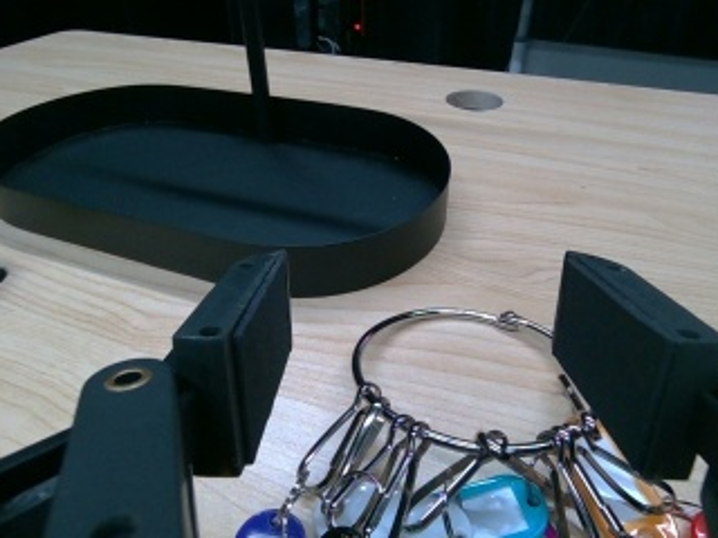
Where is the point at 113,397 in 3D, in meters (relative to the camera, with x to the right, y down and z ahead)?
(-0.031, 0.017, 0.064)

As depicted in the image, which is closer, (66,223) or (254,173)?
(66,223)

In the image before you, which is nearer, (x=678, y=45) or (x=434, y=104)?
(x=434, y=104)

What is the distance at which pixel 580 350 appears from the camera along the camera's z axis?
91mm

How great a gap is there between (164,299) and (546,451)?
176mm

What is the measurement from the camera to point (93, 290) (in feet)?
0.78

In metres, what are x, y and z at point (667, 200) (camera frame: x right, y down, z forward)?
(0.188, -0.042, 0.286)

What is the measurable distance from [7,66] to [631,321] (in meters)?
0.64

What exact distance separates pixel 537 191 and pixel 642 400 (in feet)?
0.80

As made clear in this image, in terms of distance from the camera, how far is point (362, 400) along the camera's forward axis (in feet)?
0.53

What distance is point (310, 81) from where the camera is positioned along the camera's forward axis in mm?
465

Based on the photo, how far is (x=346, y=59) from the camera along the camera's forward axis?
52.3 cm

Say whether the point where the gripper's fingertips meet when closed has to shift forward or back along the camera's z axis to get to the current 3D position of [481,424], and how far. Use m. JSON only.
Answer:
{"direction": "forward", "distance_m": 0.062}

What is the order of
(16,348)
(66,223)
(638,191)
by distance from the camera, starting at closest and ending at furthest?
1. (16,348)
2. (66,223)
3. (638,191)

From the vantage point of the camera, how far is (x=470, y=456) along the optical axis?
14.0cm

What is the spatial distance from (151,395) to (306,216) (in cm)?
22.1

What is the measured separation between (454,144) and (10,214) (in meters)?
0.28

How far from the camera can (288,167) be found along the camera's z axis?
0.33 meters

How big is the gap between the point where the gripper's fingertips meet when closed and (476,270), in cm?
13.7

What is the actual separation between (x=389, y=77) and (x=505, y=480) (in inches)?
16.14

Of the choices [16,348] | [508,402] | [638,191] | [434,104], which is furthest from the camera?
[434,104]

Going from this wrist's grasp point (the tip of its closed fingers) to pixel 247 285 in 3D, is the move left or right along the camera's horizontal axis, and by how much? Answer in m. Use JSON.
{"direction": "left", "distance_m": 0.034}

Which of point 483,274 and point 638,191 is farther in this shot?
point 638,191

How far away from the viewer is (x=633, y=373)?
7.5 cm

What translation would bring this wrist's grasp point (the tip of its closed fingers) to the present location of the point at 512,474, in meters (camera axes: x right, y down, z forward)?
(0.035, 0.060, 0.043)

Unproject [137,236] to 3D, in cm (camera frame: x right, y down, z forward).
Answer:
(-10.6, -1.6, 24.0)

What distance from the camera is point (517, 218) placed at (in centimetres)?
27.5
